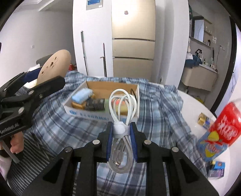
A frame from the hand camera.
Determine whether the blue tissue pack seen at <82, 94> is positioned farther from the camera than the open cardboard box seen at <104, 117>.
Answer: Yep
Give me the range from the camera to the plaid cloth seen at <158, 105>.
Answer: 12.4 inches
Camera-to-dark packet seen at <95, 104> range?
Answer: 11.2 inches
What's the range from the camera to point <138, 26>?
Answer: 31.3 inches
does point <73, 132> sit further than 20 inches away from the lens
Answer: Nope
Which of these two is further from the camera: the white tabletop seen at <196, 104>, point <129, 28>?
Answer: Point <129, 28>
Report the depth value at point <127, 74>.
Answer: 47.7 inches
